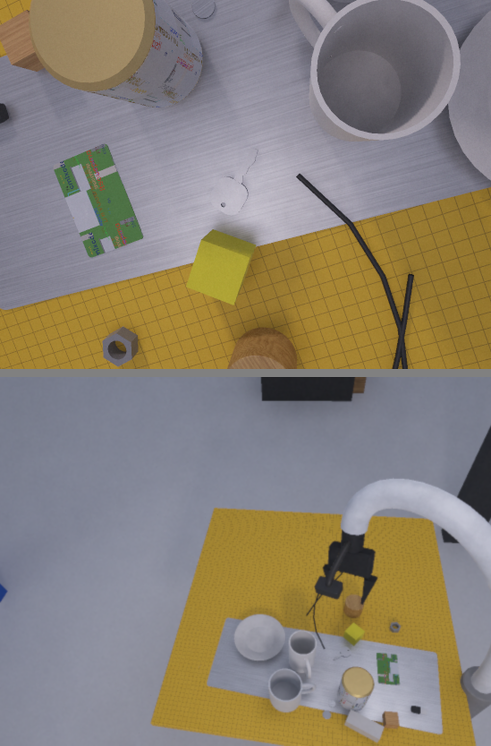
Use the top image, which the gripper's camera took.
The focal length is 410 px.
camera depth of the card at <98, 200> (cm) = 34.4
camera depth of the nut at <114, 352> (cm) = 35.1
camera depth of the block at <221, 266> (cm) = 29.5
